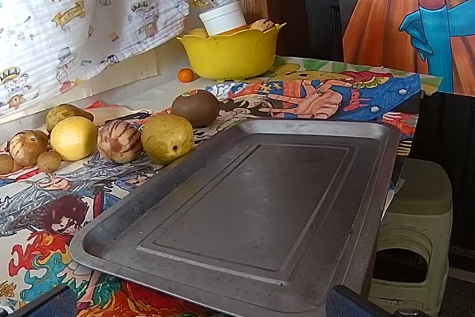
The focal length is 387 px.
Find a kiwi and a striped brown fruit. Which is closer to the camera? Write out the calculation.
Kiwi: pixel (196, 107), depth ≈ 49.2 cm
Striped brown fruit: pixel (120, 140), depth ≈ 41.6 cm
Depths: 41.6 < 49.2
Closer to the camera: striped brown fruit
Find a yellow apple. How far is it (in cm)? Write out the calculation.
Position in the image: (74, 138)
Edges: (74, 115), (74, 161)
Apparent size = 161 - 115 = 46 px
Actual size ≈ 5.7 cm
Distance from the camera = focal length * actual size / apparent size = 387 * 5.7 / 46 = 48.0 cm
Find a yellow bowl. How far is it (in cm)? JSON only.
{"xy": [231, 49], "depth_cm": 67.6}
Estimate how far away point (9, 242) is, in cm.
28.7
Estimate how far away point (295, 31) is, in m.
0.914
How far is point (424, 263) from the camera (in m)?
0.792
